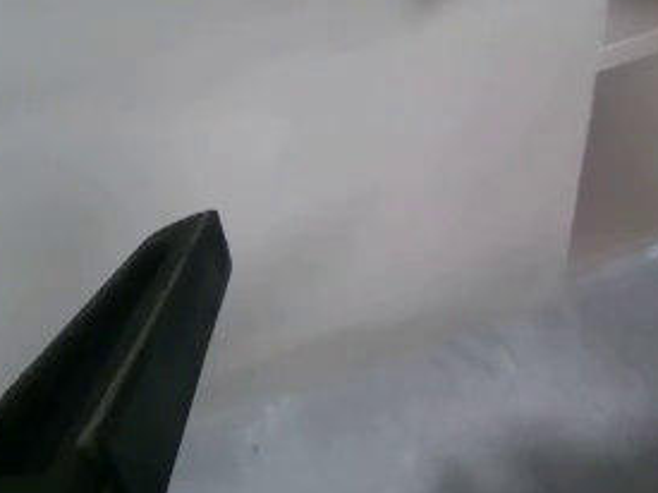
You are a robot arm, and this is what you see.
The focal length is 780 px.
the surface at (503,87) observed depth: 29.1 centimetres
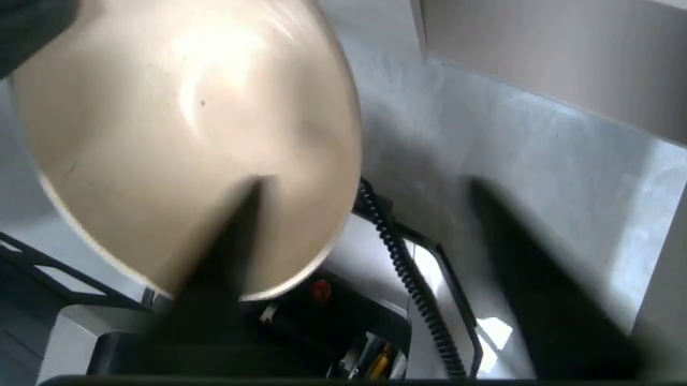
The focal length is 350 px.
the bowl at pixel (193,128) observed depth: 15.9 centimetres
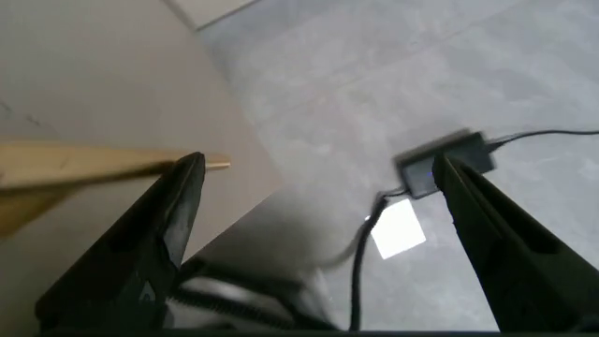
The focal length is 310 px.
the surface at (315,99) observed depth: 74.4 centimetres
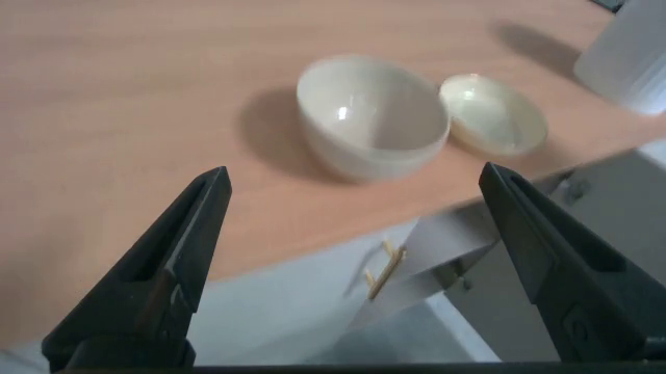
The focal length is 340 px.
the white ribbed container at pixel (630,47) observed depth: 49.5 centimetres
